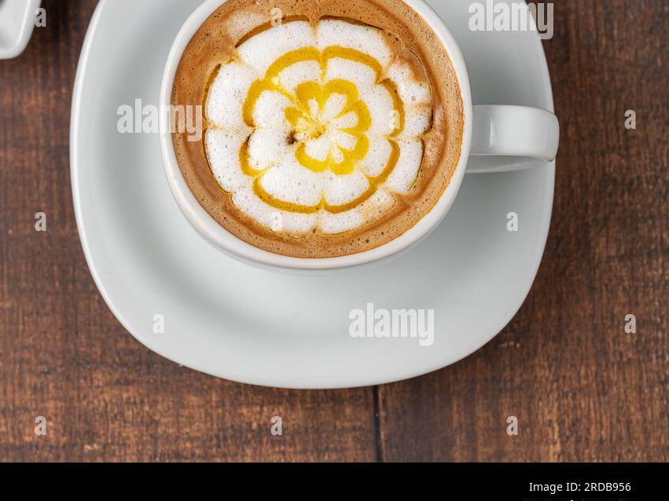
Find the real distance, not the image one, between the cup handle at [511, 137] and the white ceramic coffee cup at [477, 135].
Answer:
1.0 cm
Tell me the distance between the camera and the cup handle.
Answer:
41.1 cm
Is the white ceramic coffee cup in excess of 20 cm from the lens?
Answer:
Yep
